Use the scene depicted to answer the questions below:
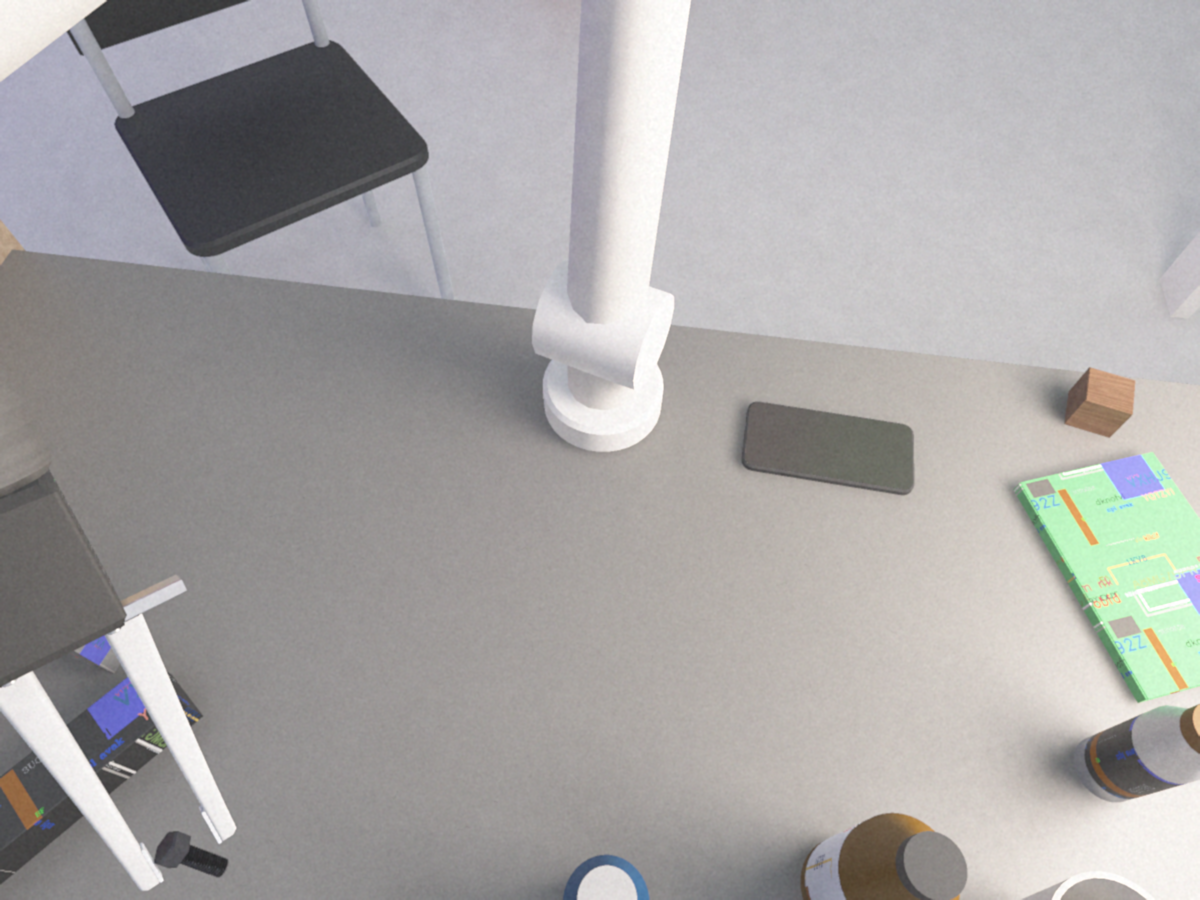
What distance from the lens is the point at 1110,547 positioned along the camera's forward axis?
64.7 centimetres

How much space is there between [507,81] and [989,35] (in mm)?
1414

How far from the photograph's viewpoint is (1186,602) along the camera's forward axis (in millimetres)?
623

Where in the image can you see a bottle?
(885, 863)

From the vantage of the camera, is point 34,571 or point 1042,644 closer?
point 34,571

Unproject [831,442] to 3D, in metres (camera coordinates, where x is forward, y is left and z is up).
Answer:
(0.701, -0.198, 0.006)

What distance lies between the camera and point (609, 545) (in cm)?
65.8

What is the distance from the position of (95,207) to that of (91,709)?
186.5 centimetres

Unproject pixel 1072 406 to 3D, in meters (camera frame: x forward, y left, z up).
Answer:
(0.715, -0.412, 0.038)

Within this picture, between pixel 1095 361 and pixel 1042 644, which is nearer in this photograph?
pixel 1042 644

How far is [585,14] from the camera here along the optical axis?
44.9 cm

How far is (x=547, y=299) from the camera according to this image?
1.993ft

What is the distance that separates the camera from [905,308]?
1.85m

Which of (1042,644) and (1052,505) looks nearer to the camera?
(1042,644)

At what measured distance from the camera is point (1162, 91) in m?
2.27

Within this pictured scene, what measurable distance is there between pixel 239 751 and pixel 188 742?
10.57 inches

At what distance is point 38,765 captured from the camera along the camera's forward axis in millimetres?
533

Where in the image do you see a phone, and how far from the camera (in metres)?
(829, 448), 0.697 metres

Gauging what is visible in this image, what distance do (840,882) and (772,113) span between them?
2123mm
